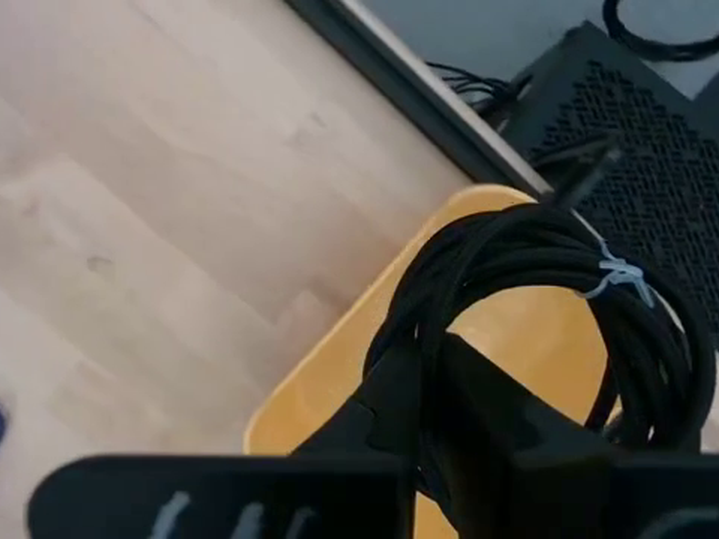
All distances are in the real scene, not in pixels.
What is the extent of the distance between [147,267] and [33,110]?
115 millimetres

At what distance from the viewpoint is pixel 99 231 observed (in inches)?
11.96

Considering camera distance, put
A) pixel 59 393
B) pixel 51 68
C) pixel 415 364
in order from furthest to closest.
pixel 59 393, pixel 51 68, pixel 415 364

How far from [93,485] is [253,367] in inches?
11.39

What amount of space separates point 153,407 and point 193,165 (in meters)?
0.160

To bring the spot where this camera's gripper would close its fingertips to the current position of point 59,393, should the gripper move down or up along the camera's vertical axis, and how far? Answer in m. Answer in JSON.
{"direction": "down", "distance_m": 0.062}

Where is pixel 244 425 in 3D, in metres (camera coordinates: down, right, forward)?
(0.104, -0.076, 0.322)

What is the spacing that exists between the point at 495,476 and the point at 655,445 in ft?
0.228

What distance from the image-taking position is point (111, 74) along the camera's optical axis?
0.956 feet

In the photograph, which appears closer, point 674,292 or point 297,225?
point 674,292

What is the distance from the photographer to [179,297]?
1.017 ft

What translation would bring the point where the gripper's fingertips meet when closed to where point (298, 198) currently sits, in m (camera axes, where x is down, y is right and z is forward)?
(-0.063, -0.051, 0.194)

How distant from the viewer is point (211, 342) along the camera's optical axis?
12.36 inches

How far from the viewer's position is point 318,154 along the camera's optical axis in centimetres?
29.9

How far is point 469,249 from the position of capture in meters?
0.099

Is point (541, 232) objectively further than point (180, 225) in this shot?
No

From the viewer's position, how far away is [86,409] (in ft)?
1.045

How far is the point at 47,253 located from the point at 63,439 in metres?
0.123

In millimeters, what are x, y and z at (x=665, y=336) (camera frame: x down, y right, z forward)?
(15, 68, 104)

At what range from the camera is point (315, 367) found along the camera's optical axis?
287 mm

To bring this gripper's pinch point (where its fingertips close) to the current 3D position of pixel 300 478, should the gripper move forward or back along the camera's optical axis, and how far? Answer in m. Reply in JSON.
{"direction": "back", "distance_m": 0.074}

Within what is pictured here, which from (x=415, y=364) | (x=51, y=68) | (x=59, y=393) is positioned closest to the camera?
(x=415, y=364)

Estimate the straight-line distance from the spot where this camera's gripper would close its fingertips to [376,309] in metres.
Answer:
0.162

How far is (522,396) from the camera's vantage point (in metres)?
0.073

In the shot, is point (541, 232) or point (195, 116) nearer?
point (541, 232)

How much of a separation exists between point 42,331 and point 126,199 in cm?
10.2

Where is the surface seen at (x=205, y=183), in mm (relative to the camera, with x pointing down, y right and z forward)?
(-53, -95, 301)
